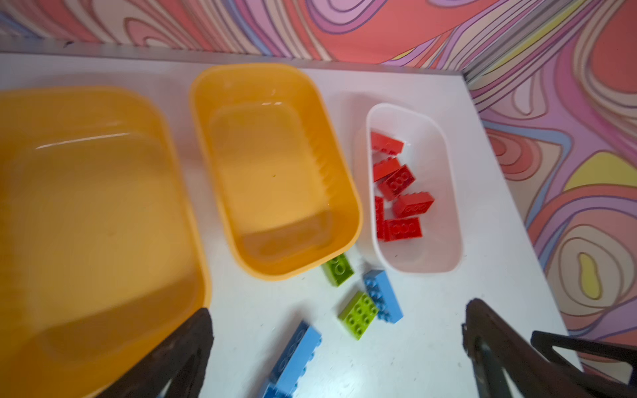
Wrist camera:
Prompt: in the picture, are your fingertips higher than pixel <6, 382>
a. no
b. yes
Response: b

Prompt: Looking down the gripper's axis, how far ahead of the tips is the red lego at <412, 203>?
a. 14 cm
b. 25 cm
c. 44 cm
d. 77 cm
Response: b

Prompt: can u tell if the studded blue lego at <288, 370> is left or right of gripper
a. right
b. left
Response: b

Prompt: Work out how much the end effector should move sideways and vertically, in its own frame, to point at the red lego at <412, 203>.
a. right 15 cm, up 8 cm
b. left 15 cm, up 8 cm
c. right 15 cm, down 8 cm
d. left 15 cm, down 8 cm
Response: c

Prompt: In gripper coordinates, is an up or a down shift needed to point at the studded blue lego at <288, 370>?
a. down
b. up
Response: a

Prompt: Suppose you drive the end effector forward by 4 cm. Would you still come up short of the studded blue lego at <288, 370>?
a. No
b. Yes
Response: b

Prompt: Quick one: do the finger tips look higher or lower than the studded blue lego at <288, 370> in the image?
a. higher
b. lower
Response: a

